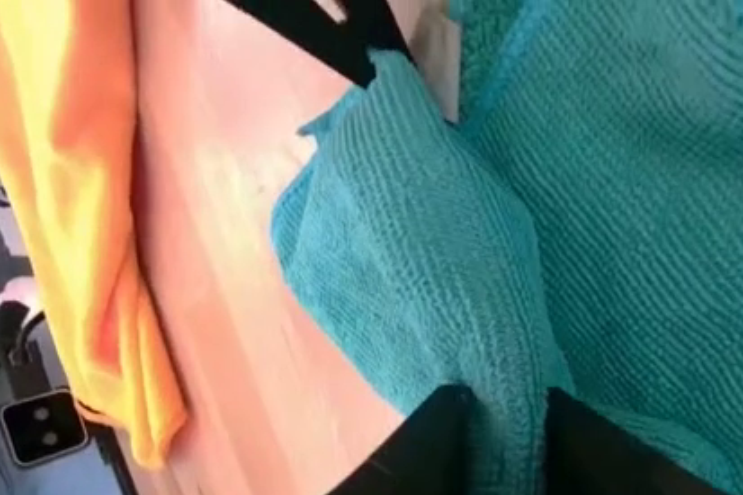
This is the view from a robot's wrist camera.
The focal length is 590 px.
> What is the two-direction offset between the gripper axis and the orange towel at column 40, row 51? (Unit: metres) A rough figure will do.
To line the gripper up with the orange towel at column 40, row 51 in its own frame, it should move 0.18 m to the left and 0.08 m up.
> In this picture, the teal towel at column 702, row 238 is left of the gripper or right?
right
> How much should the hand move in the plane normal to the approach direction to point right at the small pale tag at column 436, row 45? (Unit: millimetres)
Move 14 mm to the left and 69 mm up.
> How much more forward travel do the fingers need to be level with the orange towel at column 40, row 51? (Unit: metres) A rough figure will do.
Looks like 0.17 m.
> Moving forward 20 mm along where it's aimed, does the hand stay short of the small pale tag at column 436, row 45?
yes
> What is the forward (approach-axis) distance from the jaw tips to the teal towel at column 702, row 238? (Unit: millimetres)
It's 7 mm.
